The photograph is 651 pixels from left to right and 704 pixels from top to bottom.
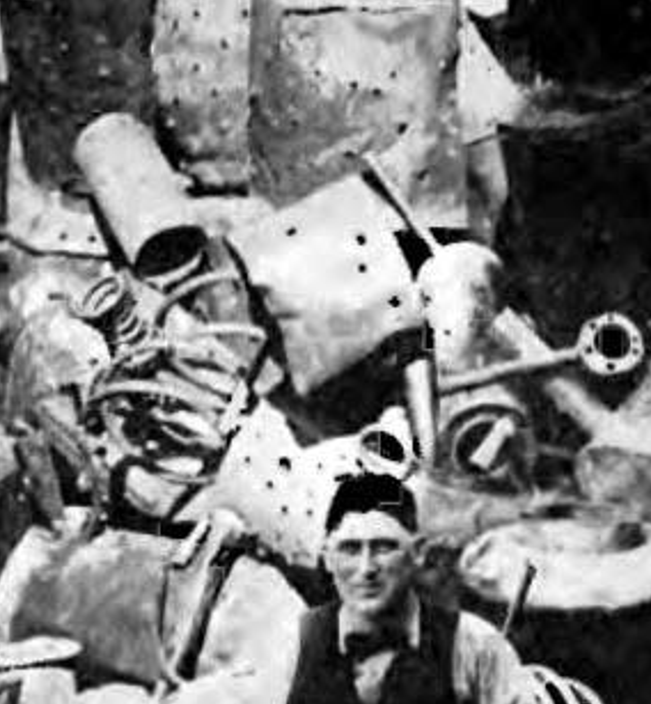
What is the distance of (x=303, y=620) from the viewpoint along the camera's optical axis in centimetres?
525

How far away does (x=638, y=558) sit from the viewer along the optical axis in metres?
6.28

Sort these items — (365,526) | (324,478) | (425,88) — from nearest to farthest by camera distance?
(365,526), (324,478), (425,88)

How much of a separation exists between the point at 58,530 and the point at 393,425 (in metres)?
1.20

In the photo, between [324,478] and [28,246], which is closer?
[324,478]

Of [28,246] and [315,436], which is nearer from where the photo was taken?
[315,436]

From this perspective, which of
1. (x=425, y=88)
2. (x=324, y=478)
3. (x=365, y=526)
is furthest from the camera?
(x=425, y=88)

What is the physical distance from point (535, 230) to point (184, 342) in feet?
3.36

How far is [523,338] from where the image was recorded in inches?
284

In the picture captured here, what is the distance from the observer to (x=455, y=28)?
7877mm

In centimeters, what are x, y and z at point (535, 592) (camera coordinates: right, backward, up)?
(47, -607, -54)

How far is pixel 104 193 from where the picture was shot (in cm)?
822

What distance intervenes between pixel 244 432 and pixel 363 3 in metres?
1.59

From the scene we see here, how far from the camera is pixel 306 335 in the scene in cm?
655

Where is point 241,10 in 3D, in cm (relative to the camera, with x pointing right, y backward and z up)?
(-27, -861, 109)

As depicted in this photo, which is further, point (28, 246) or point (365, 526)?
point (28, 246)

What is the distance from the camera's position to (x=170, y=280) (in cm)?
796

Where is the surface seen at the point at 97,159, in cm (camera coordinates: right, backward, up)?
(-70, -830, 59)

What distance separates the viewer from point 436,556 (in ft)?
18.6

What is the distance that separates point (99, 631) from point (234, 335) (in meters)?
1.07

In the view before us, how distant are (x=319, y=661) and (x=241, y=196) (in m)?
3.49

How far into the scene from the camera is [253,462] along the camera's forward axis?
268 inches

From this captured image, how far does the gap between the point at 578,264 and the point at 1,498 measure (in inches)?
69.1
